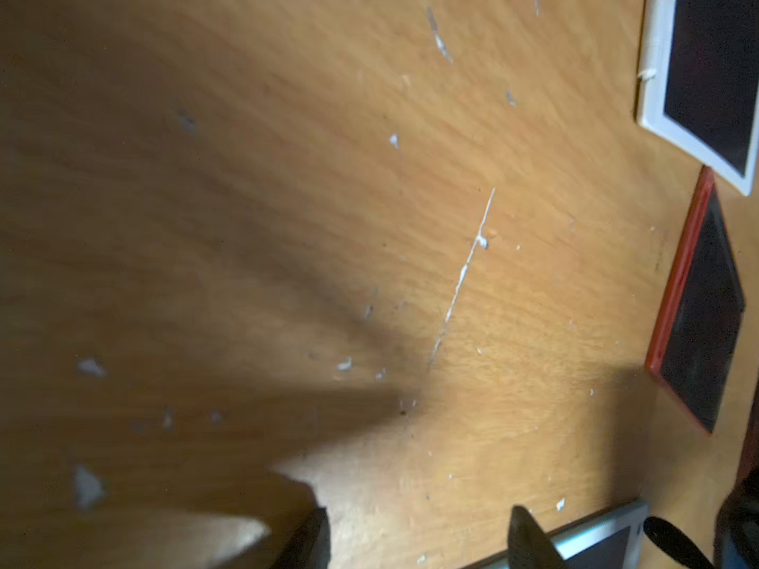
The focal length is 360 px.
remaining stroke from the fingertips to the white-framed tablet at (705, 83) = 20.3 centimeters.
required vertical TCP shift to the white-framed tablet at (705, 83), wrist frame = Up 11.2 centimeters.
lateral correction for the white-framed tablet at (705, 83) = Right.
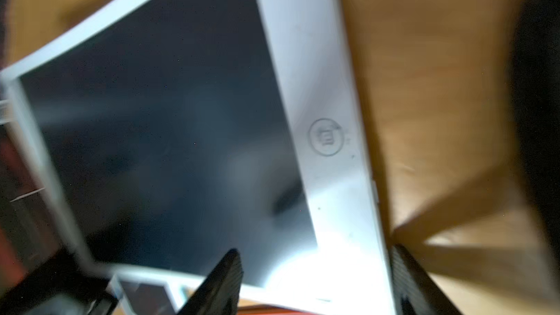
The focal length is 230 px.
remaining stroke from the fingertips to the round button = 1.6 centimeters.
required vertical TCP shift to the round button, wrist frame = Up 4.6 centimeters.
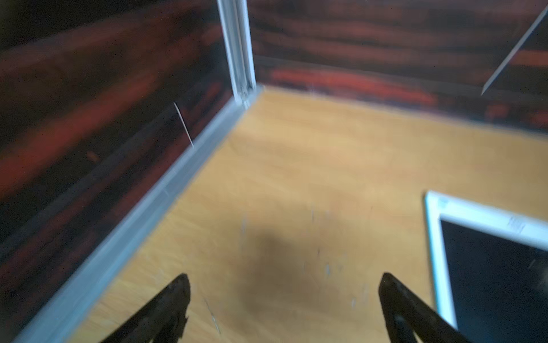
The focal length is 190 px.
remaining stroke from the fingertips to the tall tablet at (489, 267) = 6.6 centimeters.
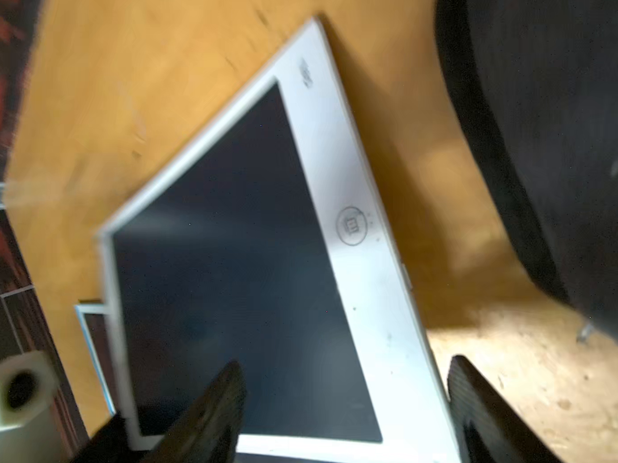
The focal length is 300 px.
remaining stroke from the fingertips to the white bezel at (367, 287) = 2.7 centimeters.
